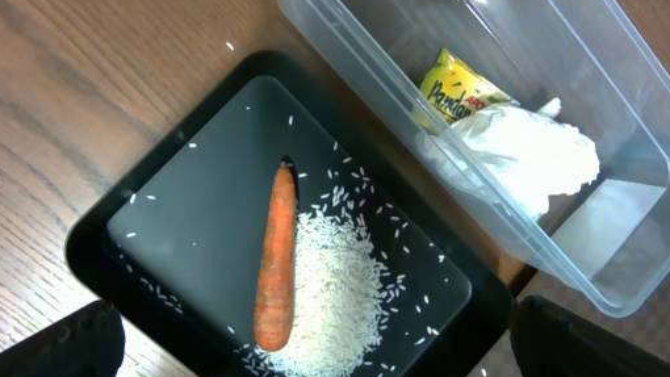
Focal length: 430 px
How far back from the lens is the spot at pixel 124,54, in centimetres? Number only.
27.5
Can you tell how far the spot at pixel 377,104 is from the camera, in centimetres? Number only.
29.5
What's the z-distance of the spot at pixel 276,70 from the camera, in centimetres? Number only.
29.8
Of the two, the spot at pixel 87,41 and the spot at pixel 379,184, which is closest to the camera?
spot at pixel 87,41
